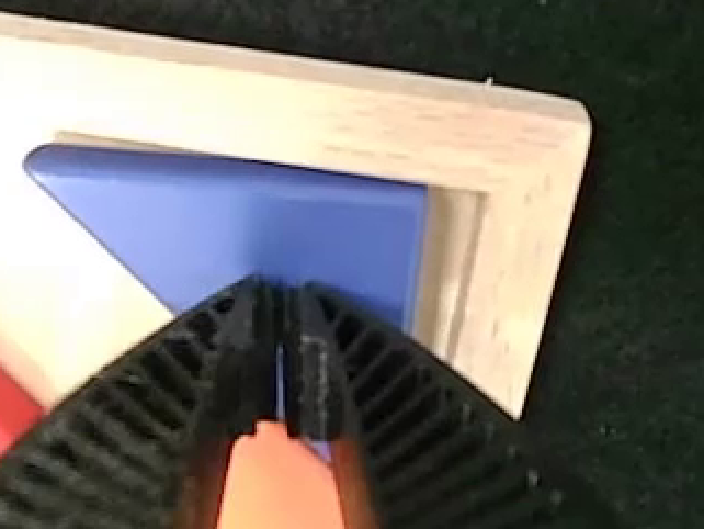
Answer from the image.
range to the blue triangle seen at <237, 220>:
4.8 in
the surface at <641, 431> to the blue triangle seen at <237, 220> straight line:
2.5 in
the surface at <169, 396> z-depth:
4.3 in
